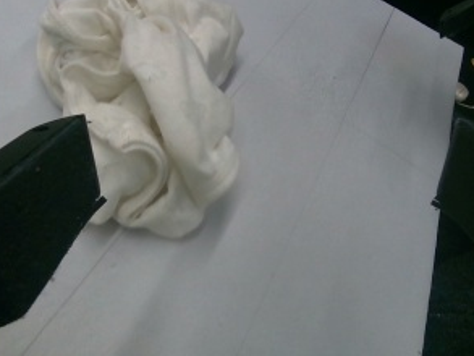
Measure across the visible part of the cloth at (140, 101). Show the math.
Actual span ≈ 11.8 cm
Opposite edges: (54, 100), (230, 104)
Span in the image = √((230 − 54)² + (104 − 100)²) = 176 px
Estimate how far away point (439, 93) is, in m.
0.394
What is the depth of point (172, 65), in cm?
19.1
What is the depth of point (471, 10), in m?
0.303
